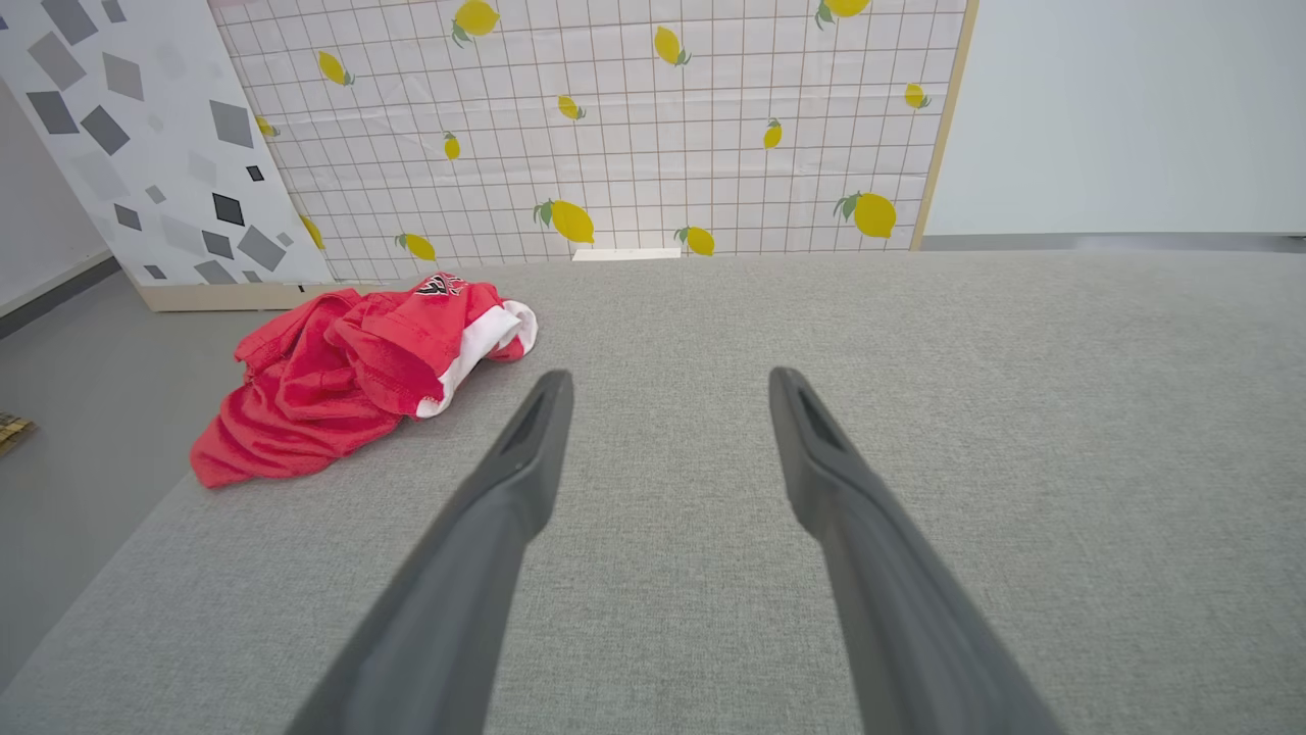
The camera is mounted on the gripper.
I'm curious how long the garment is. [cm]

21.1

